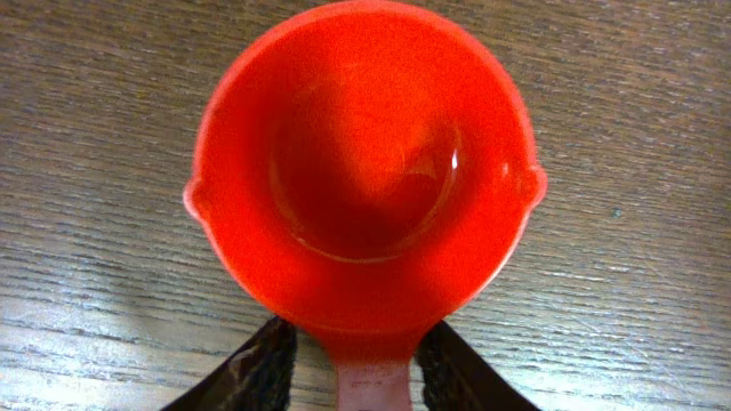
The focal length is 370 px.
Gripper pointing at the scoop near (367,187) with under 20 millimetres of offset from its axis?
No.
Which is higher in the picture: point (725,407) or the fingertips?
The fingertips.
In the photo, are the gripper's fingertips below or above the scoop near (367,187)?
Below.
